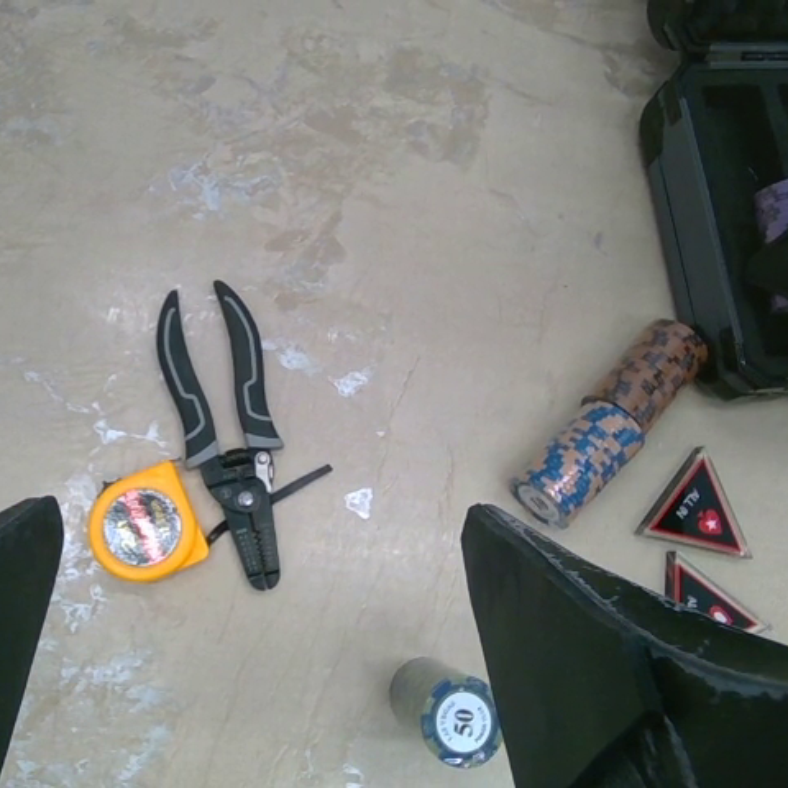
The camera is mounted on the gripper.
Prompt: Where's the triangular marker near (x=690, y=517) relative to the claw, left or right?
Response: right

Prompt: State whether the yellow tape measure appears left or right of the gripper.
Response: left

Prompt: To get my fingers lined up with the handle near (x=245, y=343), which way and how far do I move sideways? Roughly is fine. Write numbers in words.
Response: left by one inch

Prompt: Does the TCP fall short of the handle near (x=245, y=343) after 5 inches along its heading?
Response: yes

Prompt: Along the gripper's forward direction, how far do the fingertips have left to the yellow tape measure? Roughly is fine. Write numbers in words.
Response: four inches

